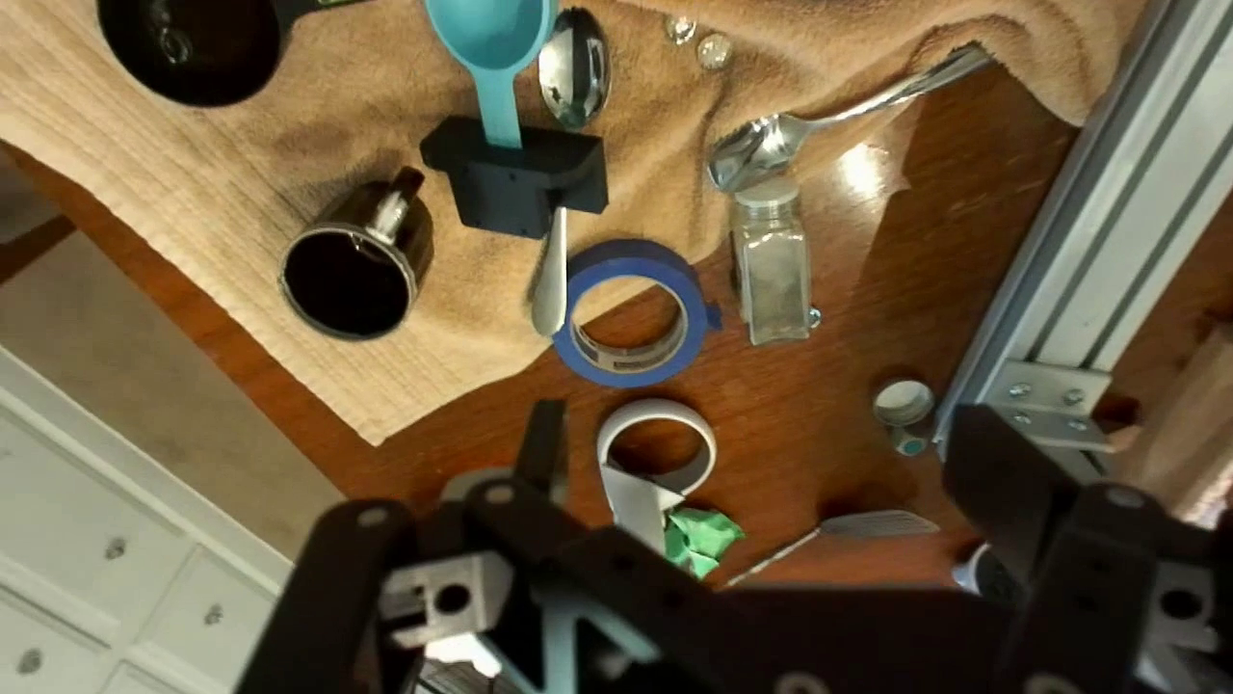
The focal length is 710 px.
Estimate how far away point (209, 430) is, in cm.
157.1
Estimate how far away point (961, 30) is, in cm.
38.9
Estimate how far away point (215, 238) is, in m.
0.473
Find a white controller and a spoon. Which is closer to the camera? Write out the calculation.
White controller: pixel (655, 410), depth ≈ 54.2 cm
Spoon: pixel (756, 153), depth ≈ 41.7 cm
Depths: 41.7 < 54.2
Closer to the camera: spoon
